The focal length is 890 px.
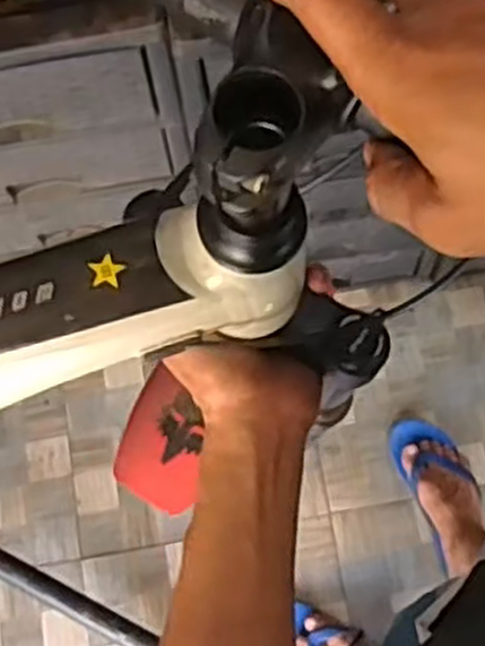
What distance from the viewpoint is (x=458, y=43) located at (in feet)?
0.859

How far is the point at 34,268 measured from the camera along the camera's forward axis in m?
0.402

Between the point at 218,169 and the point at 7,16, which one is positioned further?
the point at 7,16

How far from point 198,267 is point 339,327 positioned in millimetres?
136

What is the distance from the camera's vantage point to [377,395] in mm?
1442

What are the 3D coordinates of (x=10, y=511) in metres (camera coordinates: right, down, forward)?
(-0.362, 0.296, 1.420)

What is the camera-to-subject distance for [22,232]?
3.805ft

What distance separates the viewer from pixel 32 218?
3.742 feet

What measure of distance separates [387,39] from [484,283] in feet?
4.209

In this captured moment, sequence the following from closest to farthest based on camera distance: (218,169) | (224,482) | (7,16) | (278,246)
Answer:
(218,169) → (278,246) → (224,482) → (7,16)

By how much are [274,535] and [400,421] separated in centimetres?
99.4

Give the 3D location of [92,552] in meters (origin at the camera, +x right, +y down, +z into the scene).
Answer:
(-0.234, 0.360, 1.415)

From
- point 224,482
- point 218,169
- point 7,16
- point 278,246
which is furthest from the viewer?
point 7,16

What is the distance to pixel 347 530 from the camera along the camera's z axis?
1390 mm

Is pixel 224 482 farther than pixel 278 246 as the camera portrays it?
Yes

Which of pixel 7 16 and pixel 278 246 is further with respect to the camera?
pixel 7 16

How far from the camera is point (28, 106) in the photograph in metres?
0.907

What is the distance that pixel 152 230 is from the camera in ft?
1.344

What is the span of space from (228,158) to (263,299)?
0.136 meters

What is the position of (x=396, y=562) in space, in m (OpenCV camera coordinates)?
(0.238, 0.369, 1.371)

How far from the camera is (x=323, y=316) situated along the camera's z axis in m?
0.510

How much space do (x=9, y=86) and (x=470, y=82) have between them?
713 mm
